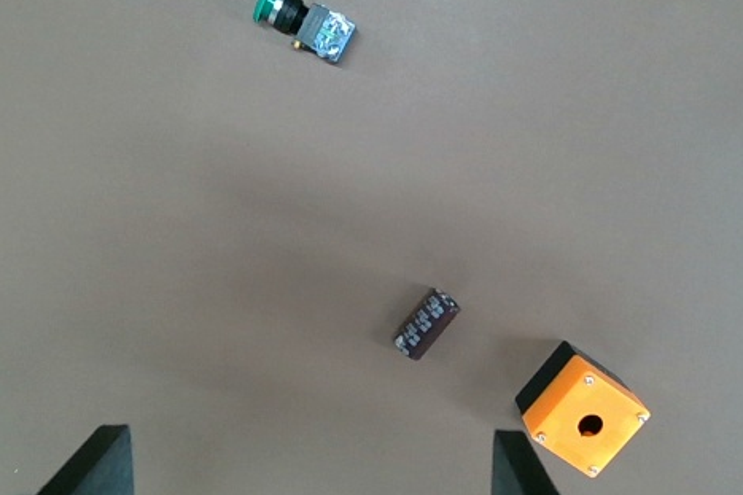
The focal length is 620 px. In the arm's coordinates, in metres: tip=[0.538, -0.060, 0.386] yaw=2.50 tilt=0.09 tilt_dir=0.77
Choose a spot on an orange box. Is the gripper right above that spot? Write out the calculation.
Orange box: pixel (575, 405)
Spot straight below the gripper: (347, 199)
Gap right in the image: about 0.189 m
Gap up in the image: about -0.168 m
Image right, in the arm's axes = (cos(yaw), sin(yaw)) = (cos(2.50), sin(2.50)) = (-0.801, 0.598)
Image up, in the arm's axes = (-sin(yaw), cos(yaw)) = (-0.598, -0.801)
Move = gap right * image right + gap up * image up = 0.189 * (-0.801, 0.598) + (-0.168) * (-0.598, -0.801) = (-0.051, 0.248) m
New position = tip + move = (0.538, -0.060) + (-0.051, 0.248) = (0.487, 0.188) m
Distance to move = sqrt((-0.051)^2 + 0.248^2) = 0.253 m
Lined up (within 0.02 m)? 0.253 >= 0.02, so no
